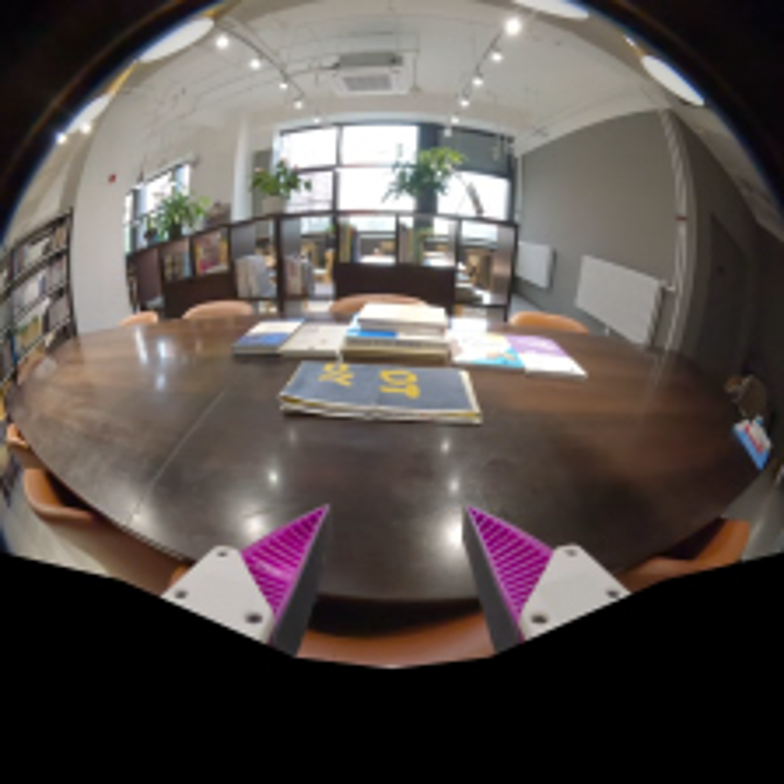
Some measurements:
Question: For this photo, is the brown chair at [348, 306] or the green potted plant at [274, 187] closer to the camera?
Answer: the brown chair

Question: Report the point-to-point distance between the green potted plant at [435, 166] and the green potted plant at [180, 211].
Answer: roughly 187.0 cm

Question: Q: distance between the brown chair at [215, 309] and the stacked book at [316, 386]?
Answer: roughly 93.7 cm

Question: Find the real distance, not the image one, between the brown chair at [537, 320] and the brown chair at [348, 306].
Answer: roughly 76.3 cm

